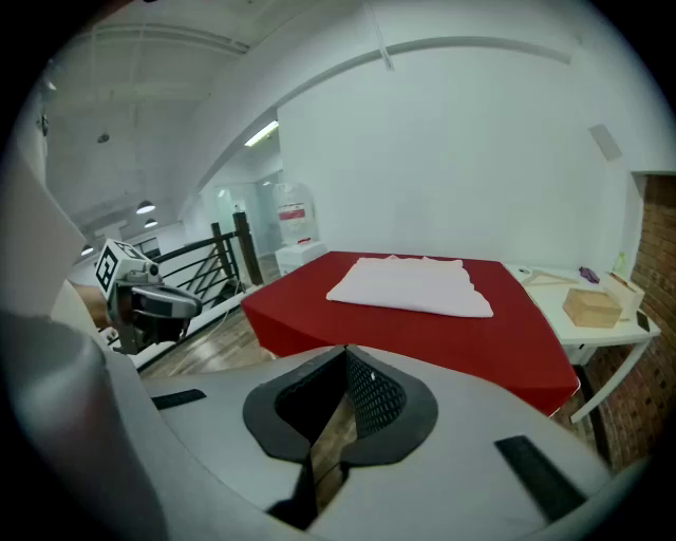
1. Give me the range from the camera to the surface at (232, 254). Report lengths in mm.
2025 mm.
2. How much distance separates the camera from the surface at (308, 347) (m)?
0.460 m.
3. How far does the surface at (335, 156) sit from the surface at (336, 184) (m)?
0.195 m.
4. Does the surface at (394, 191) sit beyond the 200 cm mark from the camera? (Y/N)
N.
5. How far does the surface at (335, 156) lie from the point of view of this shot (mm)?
976 mm.
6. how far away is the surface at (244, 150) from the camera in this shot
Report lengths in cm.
302.8 cm.
